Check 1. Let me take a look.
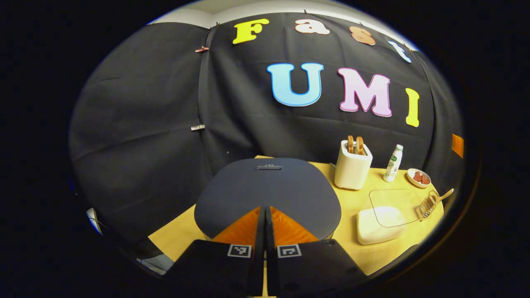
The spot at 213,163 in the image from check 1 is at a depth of 1.004 m.
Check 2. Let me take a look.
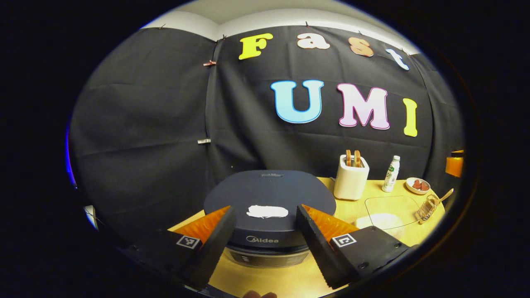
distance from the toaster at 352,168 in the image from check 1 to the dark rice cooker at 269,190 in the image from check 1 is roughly 0.405 m
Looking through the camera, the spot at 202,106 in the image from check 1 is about 0.847 m away.
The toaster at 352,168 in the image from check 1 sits 0.422 m from the camera.
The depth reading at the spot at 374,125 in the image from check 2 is 0.597 m.
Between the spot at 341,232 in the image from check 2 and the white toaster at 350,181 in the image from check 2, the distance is 0.480 m.
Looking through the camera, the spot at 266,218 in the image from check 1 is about 0.116 m away.
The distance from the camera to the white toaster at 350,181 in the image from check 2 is 0.448 m.
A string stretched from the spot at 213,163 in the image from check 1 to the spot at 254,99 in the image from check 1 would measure 0.635 m.
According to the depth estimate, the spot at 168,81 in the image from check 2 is 0.580 m from the camera.
